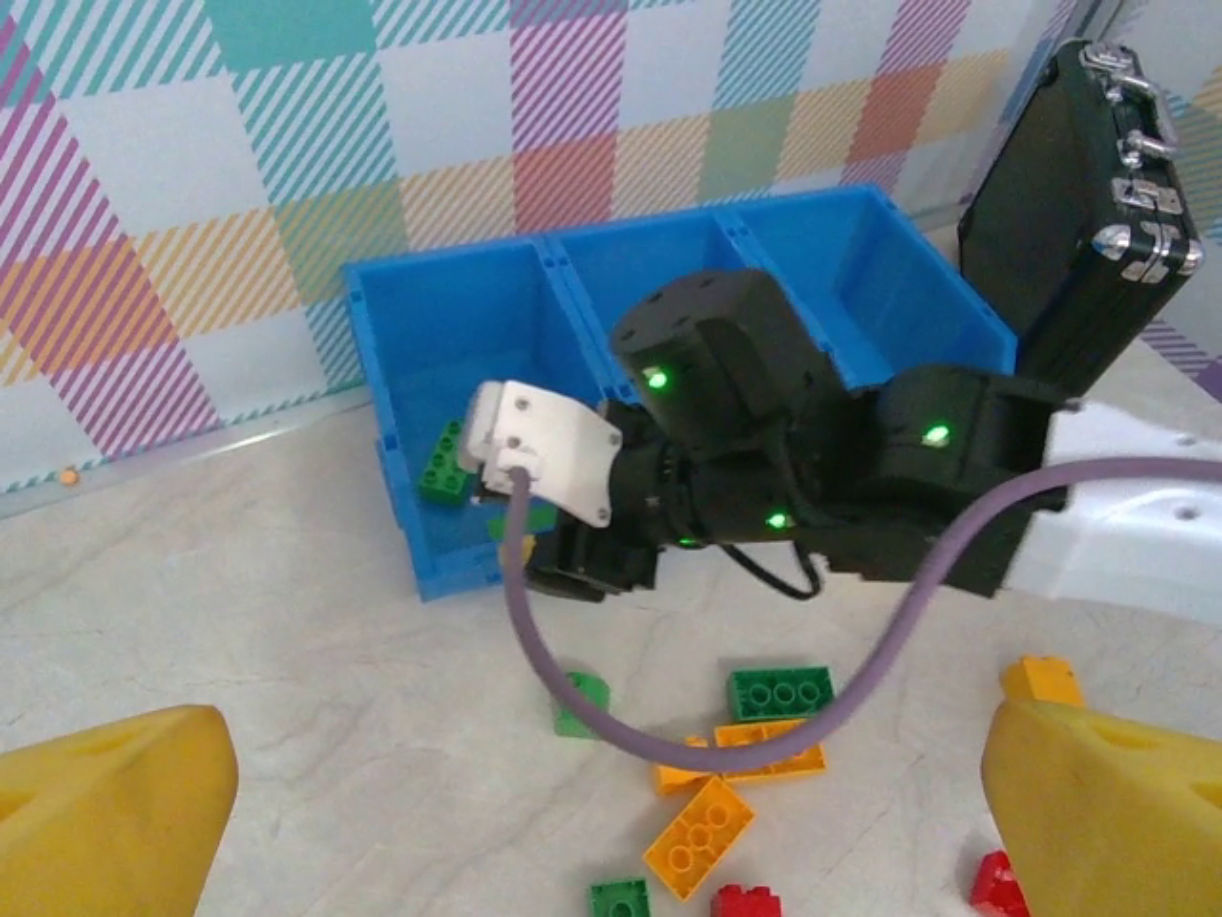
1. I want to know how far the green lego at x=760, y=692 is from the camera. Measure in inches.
Close to 18.8 in.
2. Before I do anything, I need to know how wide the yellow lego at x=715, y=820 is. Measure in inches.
My estimate is 1.3 in.
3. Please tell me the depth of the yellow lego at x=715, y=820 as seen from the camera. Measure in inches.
16.9 in, roughly.
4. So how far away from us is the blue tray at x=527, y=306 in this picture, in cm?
That's 61.4 cm.
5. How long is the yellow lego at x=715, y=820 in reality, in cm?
I'd say 6.2 cm.
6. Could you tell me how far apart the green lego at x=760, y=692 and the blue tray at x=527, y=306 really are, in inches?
roughly 13.6 in
